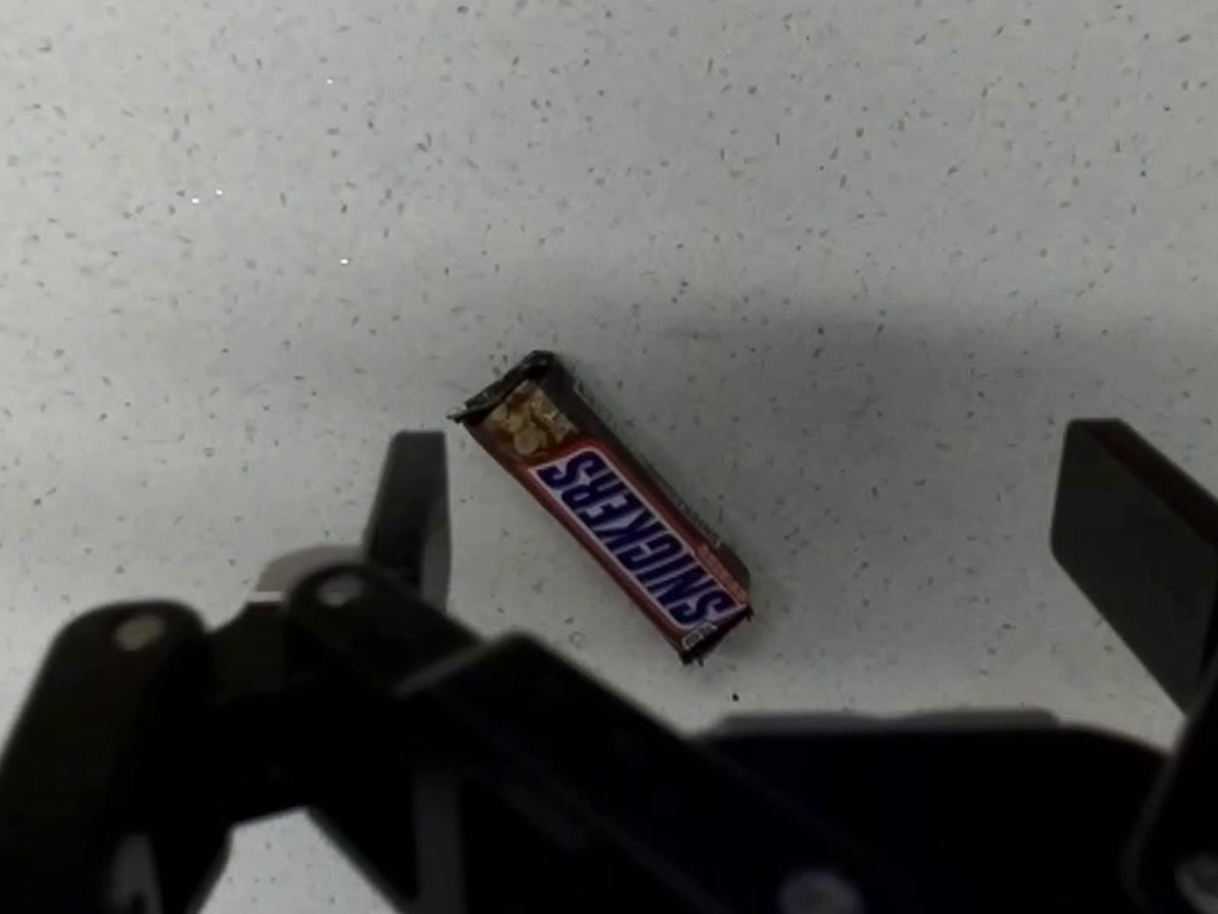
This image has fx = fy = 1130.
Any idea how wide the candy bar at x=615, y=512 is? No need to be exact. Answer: Approx. 3 centimetres.
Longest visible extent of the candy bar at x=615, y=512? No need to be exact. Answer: Approx. 11 centimetres.
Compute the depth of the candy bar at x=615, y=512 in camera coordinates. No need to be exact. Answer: Approx. 34 centimetres.
